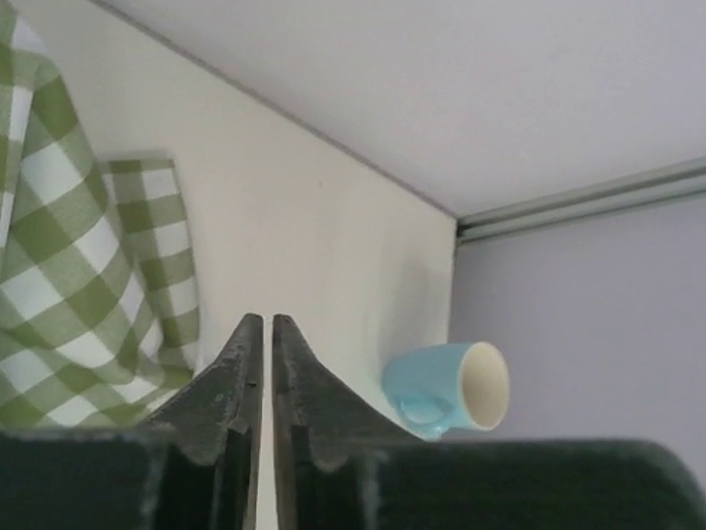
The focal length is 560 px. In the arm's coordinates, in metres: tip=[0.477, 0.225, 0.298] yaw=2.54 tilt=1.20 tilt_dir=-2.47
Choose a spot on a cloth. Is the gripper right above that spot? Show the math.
Cloth: at (43, 301)
Going straight down, the gripper lands at: (19, 351)
Offset right in the image ≈ 0.002 m
Offset up in the image ≈ 0.028 m
Image right, in the arm's axes = (cos(yaw), sin(yaw)) = (cos(2.54), sin(2.54)) = (-0.824, 0.566)
Image up, in the arm's axes = (-sin(yaw), cos(yaw)) = (-0.566, -0.824)
Move = offset right * image right + offset up * image up = 0.002 * (-0.824, 0.566) + 0.028 * (-0.566, -0.824) = (-0.017, -0.022) m
Target = tip + move = (0.477, 0.225) + (-0.017, -0.022) = (0.460, 0.203) m
Length of the move = sqrt((-0.017)^2 + (-0.022)^2) = 0.028 m
Lined up (within 0.02 m)? 0.028 >= 0.02, so no
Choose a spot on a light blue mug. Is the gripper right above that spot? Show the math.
Light blue mug: at (454, 384)
Going straight down, the gripper lands at: (19, 351)
Offset right in the image ≈ 0.358 m
Offset up in the image ≈ -0.026 m
Image right, in the arm's axes = (cos(yaw), sin(yaw)) = (cos(2.54), sin(2.54)) = (-0.824, 0.566)
Image up, in the arm's axes = (-sin(yaw), cos(yaw)) = (-0.566, -0.824)
Move = offset right * image right + offset up * image up = 0.358 * (-0.824, 0.566) + (-0.026) * (-0.566, -0.824) = (-0.280, 0.224) m
Target = tip + move = (0.477, 0.225) + (-0.280, 0.224) = (0.197, 0.449) m
Length of the move = sqrt((-0.280)^2 + 0.224^2) = 0.359 m
Lined up (within 0.02 m)? 0.359 >= 0.02, so no
